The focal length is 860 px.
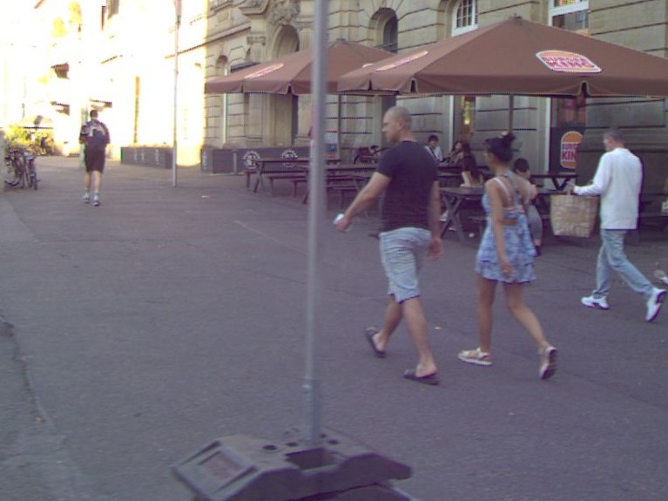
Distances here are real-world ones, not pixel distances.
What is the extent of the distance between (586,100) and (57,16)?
148 ft

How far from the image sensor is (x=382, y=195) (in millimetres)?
5734

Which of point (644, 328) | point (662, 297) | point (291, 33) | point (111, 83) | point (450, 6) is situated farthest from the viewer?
point (111, 83)

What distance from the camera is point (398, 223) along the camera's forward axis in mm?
5636

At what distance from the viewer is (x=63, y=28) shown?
54351mm

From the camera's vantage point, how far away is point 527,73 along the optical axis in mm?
12263

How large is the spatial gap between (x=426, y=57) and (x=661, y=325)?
223 inches

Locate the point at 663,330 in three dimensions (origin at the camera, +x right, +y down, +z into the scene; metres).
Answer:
(2.73, 0.62, 7.50)

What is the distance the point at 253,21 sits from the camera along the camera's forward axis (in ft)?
102

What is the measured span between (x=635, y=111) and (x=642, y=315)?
9.68m

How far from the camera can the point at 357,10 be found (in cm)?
2626

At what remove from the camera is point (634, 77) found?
12.6 m

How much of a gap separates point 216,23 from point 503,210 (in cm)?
3352

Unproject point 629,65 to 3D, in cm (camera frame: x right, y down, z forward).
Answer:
(428, -260, 1268)

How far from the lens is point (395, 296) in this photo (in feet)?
19.4

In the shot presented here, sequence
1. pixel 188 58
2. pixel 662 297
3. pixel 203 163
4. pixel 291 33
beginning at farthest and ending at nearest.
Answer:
pixel 188 58 > pixel 291 33 > pixel 203 163 > pixel 662 297

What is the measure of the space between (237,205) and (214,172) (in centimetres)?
742

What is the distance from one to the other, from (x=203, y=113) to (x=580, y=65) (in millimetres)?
29273

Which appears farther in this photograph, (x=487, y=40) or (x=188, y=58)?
(x=188, y=58)

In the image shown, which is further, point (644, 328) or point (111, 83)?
point (111, 83)

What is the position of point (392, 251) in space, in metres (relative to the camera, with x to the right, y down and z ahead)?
(0.37, 0.00, 5.64)

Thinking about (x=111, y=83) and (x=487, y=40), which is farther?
(x=111, y=83)

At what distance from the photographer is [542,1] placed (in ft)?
63.7
